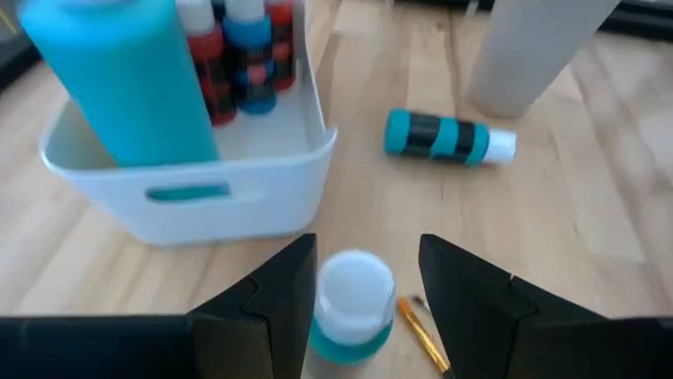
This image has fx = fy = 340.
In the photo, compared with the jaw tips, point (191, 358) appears lower.
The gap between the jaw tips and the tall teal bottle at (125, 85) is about 4.4 inches.
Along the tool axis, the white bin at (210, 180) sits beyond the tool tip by 2.2 inches.
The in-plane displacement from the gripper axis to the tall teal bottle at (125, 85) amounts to 3.6 inches left and 2.0 inches up.
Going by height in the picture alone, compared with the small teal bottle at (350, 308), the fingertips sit higher.
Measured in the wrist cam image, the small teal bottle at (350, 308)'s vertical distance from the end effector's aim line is 0.7 inches down.
